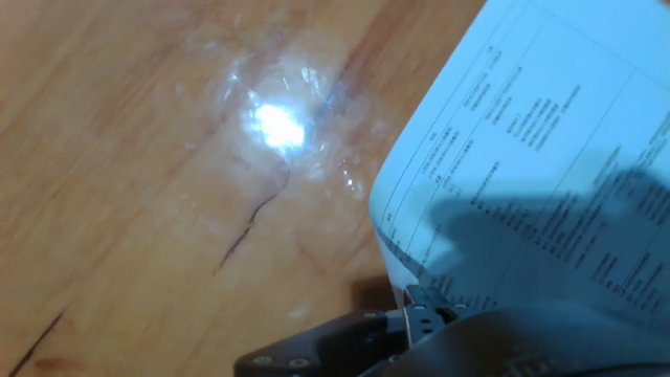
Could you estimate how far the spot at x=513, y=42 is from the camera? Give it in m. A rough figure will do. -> 0.29 m.
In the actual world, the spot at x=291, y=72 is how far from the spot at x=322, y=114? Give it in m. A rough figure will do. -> 0.03 m.
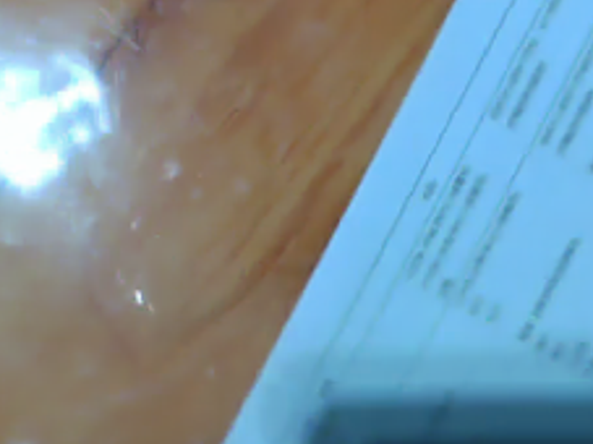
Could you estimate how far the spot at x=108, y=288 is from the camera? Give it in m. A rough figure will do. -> 0.32 m.
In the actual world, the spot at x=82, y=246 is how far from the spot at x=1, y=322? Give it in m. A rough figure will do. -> 0.03 m.
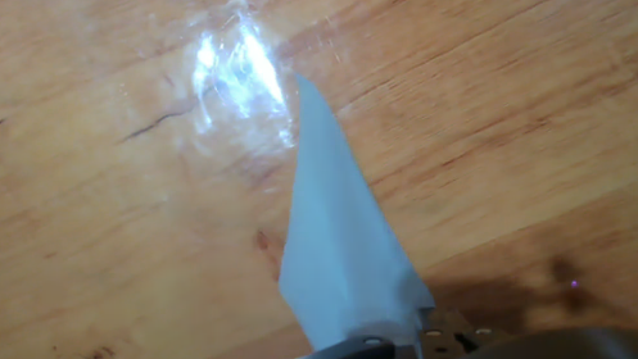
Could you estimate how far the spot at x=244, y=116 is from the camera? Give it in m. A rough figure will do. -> 0.54 m.
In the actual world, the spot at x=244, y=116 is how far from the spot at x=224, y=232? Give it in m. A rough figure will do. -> 0.11 m.
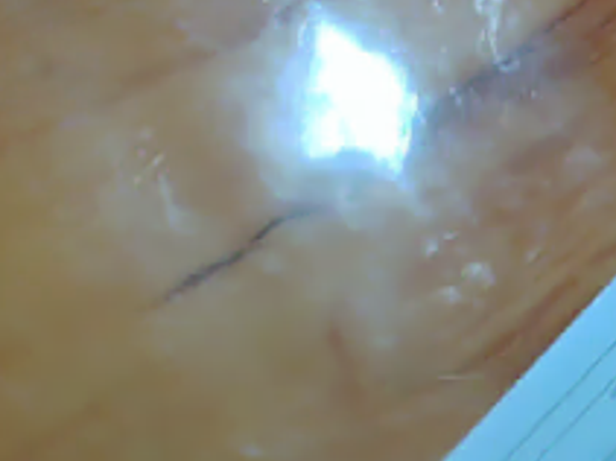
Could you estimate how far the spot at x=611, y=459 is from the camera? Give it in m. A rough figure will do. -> 0.39 m.
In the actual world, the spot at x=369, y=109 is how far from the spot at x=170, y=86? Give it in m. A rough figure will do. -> 0.06 m.
